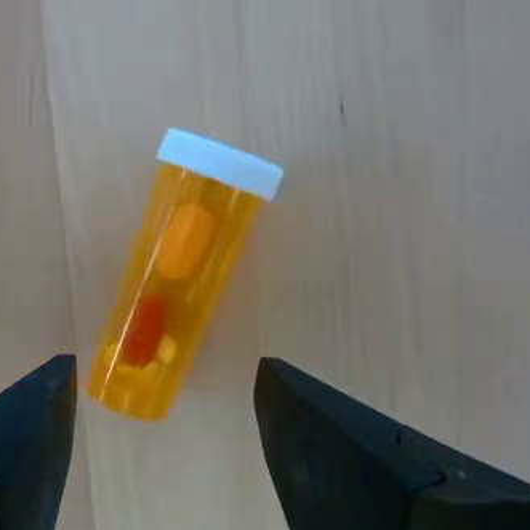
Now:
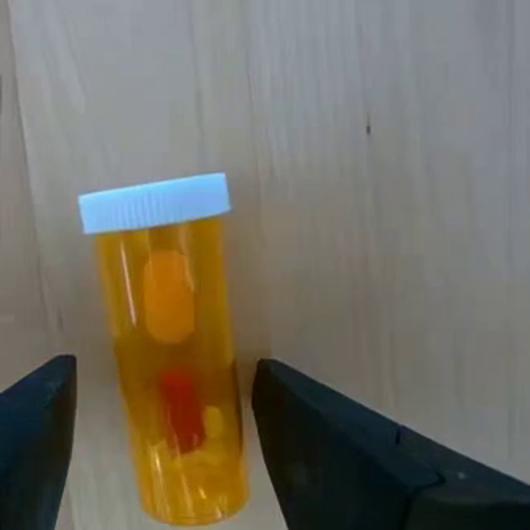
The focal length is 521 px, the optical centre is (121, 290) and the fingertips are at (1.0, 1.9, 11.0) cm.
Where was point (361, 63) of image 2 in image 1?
[336, 59]
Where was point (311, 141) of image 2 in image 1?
[293, 126]
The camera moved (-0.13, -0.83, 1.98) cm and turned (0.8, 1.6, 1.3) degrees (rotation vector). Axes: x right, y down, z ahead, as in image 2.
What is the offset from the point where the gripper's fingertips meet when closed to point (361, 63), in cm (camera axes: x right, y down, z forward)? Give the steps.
Same point in image 1: (336, 59)
Lens distortion: small
Corrected for the turn = (336, 59) rotated by (-0.8, -1.6, -1.3) degrees = (313, 66)
Parallax in x = 313 - 361 = -48 px
Pixels from centre = 313 - 121 = 192 px
Depth = (focal length * move right - pixels from centre * move ahead) / parallax = (521 * (-0.13) - 192 * 1.98) / (-48) = (-67.73 - 380.16) / (-48) = -447.89 / (-48) = 9.3 cm
Right of the camera = (x - centre x) * depth / focal length = (361 - 121) * 9.3 / 521 = 4.3 cm
Down from the camera = (y - centre y) * depth / focal length = (63 - 290) * 9.3 / 521 = -4.1 cm
Offset = (right, down, depth) - fingertips = (4.3, -4.1, 9.3) - (1.0, 1.9, 11.0) = (3.3, -6.0, -1.7) cm
Would closing now pinch that exact spot? no
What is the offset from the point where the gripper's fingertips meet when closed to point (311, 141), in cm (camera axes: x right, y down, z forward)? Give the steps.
Same point in image 1: (293, 126)
Lens distortion: small
Corrected for the turn = (293, 126) rotated by (-0.8, -1.6, -1.3) degrees = (273, 132)
Parallax in x = 273 - 311 = -38 px
Pixels from centre = 273 - 121 = 152 px
Depth = (focal length * move right - pixels from centre * move ahead) / parallax = (521 * (-0.13) - 152 * 1.98) / (-38) = (-67.73 - 300.96) / (-38) = -368.69 / (-38) = 9.7 cm
Right of the camera = (x - centre x) * depth / focal length = (311 - 121) * 9.7 / 521 = 3.5 cm
Down from the camera = (y - centre y) * depth / focal length = (141 - 290) * 9.7 / 521 = -2.8 cm
Offset = (right, down, depth) - fingertips = (3.5, -2.8, 9.7) - (1.0, 1.9, 11.0) = (2.5, -4.7, -1.3) cm
Would closing now pinch that exact spot? no
